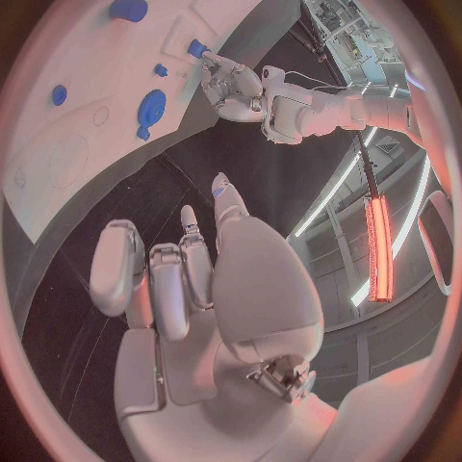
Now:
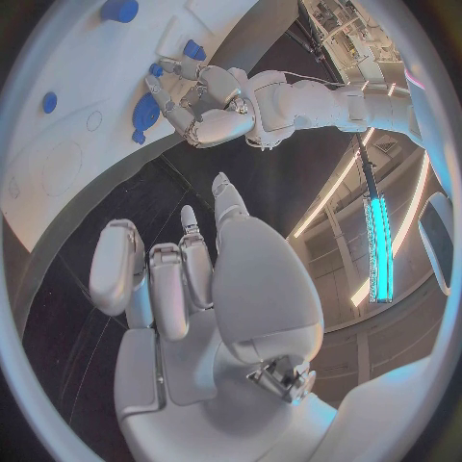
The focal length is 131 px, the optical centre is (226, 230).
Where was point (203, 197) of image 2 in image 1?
[205, 195]
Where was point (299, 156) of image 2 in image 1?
[300, 156]
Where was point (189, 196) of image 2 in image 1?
[190, 194]
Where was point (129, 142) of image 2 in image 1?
[134, 138]
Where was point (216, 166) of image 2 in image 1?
[217, 164]
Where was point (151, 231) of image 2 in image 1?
[152, 229]
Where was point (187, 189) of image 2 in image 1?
[189, 186]
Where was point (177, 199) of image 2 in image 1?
[179, 197]
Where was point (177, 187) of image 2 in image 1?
[179, 185]
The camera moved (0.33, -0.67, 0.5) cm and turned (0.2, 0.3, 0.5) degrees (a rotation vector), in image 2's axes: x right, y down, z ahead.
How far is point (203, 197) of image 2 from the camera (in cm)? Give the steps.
In image 1: (205, 195)
Lens distortion: too large to triangulate
Depth by eye: about 93.3 cm
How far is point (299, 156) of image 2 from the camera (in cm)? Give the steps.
In image 1: (300, 156)
Lens distortion: too large to triangulate
Depth by eye: about 76.4 cm
